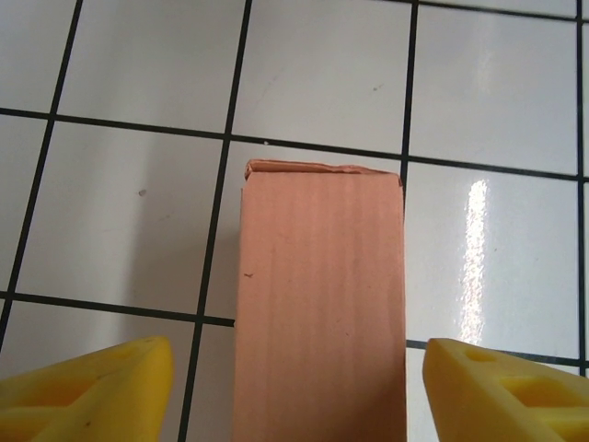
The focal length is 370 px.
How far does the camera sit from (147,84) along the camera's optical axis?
0.683 ft

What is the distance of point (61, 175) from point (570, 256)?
282 mm

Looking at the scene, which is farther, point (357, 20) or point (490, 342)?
point (357, 20)

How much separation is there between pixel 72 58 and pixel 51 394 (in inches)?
8.18

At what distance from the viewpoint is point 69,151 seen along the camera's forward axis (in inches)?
7.92

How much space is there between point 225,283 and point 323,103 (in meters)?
0.114

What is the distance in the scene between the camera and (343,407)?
0.082m

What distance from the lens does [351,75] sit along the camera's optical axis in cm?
21.1

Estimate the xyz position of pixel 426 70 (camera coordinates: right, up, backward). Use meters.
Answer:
(0.078, 0.089, -0.212)

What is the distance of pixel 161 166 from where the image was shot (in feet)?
0.658

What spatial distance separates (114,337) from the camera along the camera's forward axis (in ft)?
0.610

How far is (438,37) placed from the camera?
0.215 meters

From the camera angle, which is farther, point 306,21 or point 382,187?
point 306,21

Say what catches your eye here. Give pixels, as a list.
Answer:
- box [317, 304]

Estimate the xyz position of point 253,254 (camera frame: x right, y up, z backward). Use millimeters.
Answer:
(-9, -8, -88)

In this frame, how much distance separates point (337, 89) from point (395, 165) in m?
0.055

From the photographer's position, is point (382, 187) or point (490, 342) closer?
point (382, 187)

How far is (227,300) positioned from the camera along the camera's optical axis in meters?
0.190
